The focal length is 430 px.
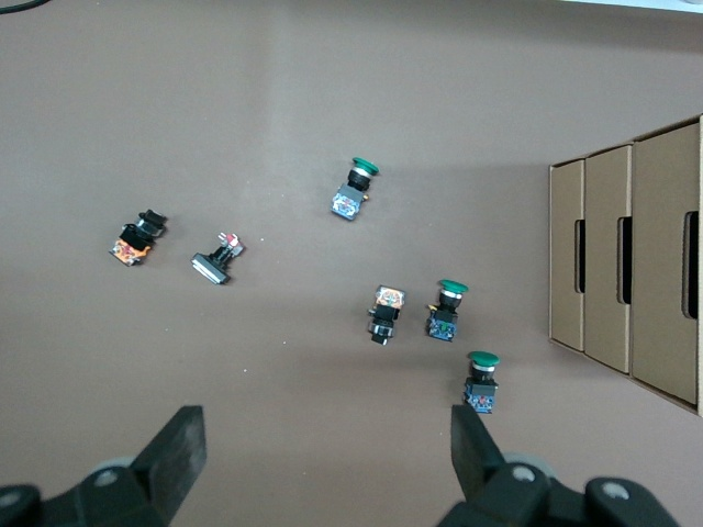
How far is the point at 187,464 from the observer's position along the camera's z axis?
136 mm

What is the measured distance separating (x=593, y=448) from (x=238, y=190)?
62.2cm

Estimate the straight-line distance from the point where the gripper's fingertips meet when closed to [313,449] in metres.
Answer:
0.480

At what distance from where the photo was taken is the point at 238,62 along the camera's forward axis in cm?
56.3

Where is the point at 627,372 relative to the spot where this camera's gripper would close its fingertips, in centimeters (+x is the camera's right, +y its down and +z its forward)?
(28.9, 5.0, 26.5)

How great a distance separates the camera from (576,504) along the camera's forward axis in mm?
100

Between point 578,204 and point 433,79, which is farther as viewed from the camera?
point 433,79

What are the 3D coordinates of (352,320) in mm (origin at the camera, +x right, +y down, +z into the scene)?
(-3, 76, 588)

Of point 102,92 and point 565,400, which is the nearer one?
point 102,92

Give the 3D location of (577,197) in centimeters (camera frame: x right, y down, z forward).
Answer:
(27.1, -8.3, 51.4)

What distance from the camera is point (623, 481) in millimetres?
98

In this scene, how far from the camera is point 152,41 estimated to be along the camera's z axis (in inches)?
22.00

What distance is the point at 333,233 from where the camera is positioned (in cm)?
58.0

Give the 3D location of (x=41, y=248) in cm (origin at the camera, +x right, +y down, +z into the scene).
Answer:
(-42.4, -2.2, 57.0)

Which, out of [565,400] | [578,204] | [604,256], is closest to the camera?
[604,256]

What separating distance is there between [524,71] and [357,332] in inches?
16.58

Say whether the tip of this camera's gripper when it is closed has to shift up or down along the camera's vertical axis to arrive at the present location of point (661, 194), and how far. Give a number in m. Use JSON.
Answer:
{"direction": "up", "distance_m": 0.123}

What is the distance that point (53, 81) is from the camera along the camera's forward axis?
0.558 metres

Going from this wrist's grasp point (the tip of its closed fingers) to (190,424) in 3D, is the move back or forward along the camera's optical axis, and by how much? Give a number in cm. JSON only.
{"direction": "back", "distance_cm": 2.6}

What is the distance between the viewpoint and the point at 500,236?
23.06 inches

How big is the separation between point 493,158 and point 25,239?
64.4 centimetres

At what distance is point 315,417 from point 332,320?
0.461 feet

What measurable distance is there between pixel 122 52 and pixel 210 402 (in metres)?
0.487

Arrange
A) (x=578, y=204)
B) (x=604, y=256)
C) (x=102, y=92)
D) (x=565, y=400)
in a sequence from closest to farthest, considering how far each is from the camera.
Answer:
1. (x=604, y=256)
2. (x=578, y=204)
3. (x=102, y=92)
4. (x=565, y=400)

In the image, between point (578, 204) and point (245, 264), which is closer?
point (578, 204)

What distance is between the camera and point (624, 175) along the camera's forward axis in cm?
42.7

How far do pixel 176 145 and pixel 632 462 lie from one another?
0.784 m
